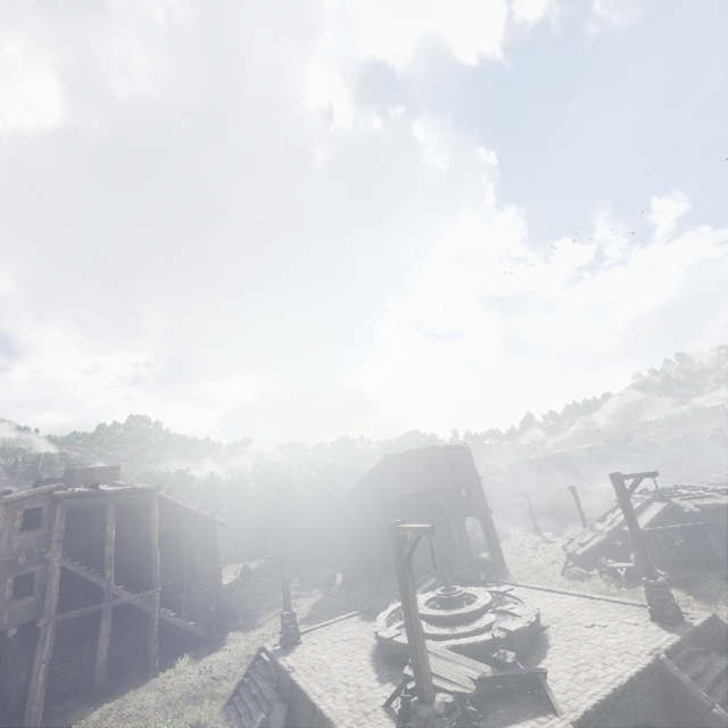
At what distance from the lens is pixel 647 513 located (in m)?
23.9

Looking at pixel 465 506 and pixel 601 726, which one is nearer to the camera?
pixel 601 726

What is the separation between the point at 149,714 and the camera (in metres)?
14.6

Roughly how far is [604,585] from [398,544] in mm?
18137

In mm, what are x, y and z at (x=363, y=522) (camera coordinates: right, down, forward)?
(-51, 14331, 32875)

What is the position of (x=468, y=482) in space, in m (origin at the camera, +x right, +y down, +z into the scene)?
(8.52, 9.73, 29.78)

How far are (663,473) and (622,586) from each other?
53.8 metres

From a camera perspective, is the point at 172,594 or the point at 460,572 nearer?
the point at 460,572

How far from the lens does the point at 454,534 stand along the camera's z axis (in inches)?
829

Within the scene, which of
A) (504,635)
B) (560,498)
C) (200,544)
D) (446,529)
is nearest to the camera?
(504,635)

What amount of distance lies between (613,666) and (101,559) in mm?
24259

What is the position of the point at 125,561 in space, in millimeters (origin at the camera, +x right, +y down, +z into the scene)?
(-13994, 11589, 21375)

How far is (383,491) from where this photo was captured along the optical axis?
3081 cm

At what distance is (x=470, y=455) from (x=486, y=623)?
18.1 metres

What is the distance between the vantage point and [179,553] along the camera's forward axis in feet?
77.6

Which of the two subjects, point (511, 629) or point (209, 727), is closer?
point (511, 629)

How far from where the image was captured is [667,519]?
2811 cm

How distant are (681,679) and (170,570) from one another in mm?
25040

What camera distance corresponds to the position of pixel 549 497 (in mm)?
62344

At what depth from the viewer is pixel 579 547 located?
26.9m

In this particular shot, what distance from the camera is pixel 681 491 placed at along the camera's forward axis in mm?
25500

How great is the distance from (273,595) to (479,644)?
22.5 m

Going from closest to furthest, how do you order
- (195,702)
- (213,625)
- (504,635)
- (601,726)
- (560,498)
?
(601,726)
(504,635)
(195,702)
(213,625)
(560,498)
